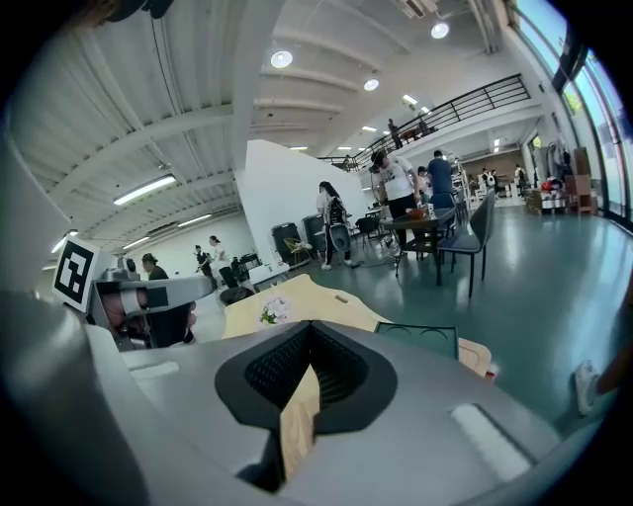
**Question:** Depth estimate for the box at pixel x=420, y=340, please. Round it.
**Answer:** Somewhere near 0.3 meters.

